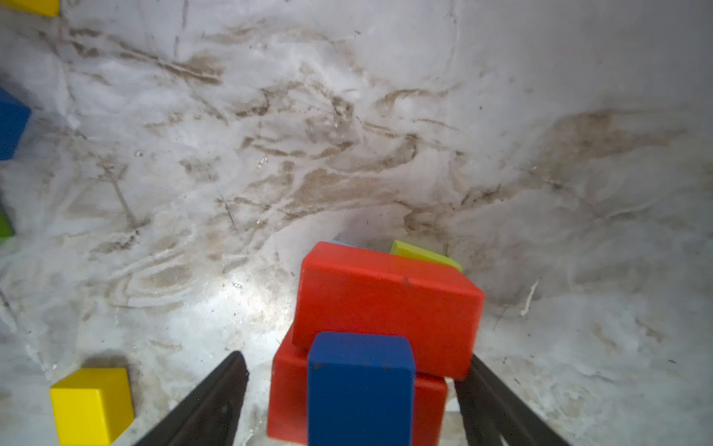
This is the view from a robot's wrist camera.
Q1. camera distance: point (62,244) less than point (440,270)?
[1] No
[2] Yes
A1. 1

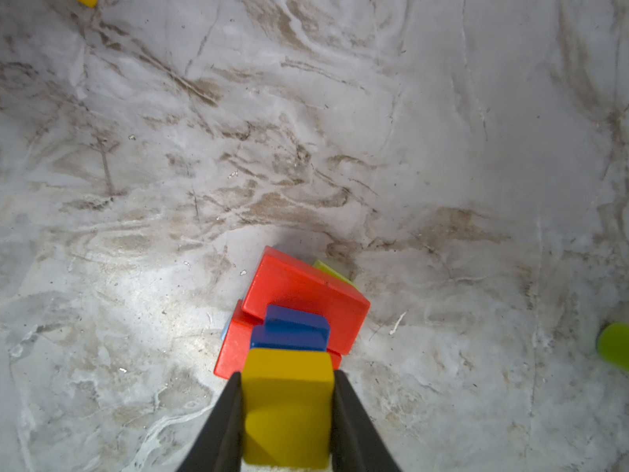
Q2. camera distance: point (26,372) less than point (545,406)?
[1] Yes
[2] No
A2. 1

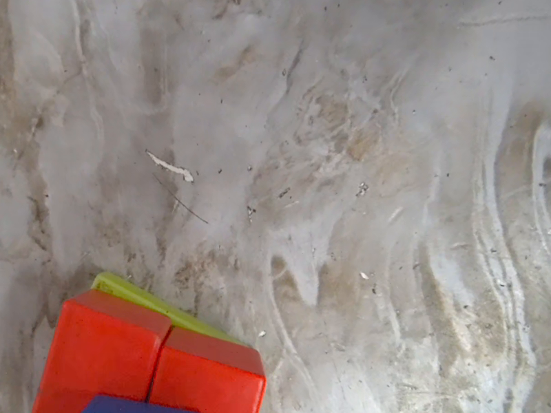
Q3. camera distance: point (162,398) less than point (113,135)?
[1] Yes
[2] No
A3. 1

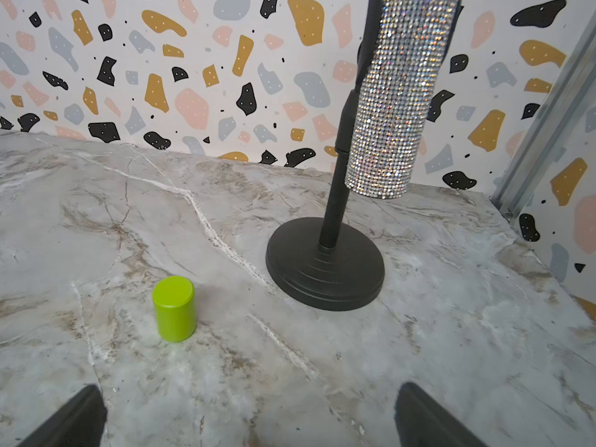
Q4. camera distance: point (0,235) less than point (15,414)?
[1] No
[2] Yes
A4. 1

